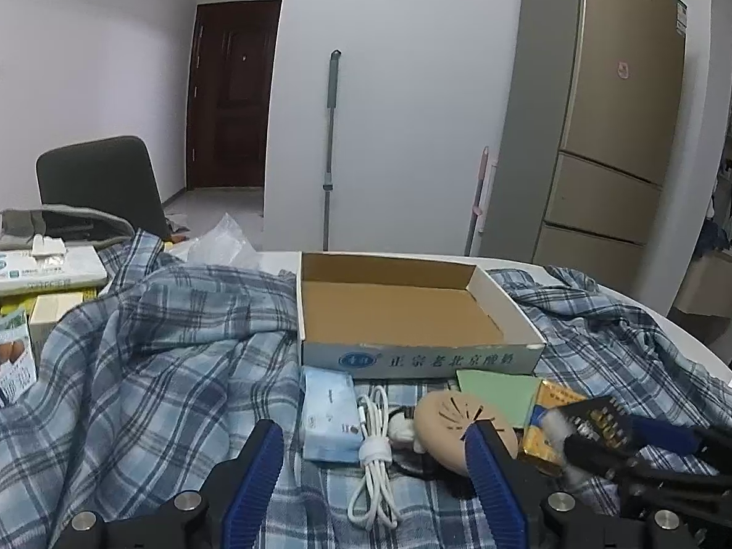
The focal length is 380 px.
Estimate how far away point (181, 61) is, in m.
2.712
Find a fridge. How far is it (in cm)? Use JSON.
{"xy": [568, 200], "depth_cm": 107.7}
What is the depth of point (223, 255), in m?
0.434
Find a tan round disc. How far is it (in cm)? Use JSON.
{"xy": [444, 414], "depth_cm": 25.8}
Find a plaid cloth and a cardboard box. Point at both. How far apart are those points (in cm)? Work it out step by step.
Plaid cloth: at (157, 380), depth ≈ 27.1 cm
Cardboard box: at (373, 316), depth ≈ 42.5 cm
Offset in the image plane ≈ 18.4 cm
Depth offset = 42.5 - 27.1 = 15.4 cm
Total distance = √(offset in the image plane² + depth offset²) = √(18.4² + 15.4²) = 24.0 cm
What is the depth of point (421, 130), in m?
1.357
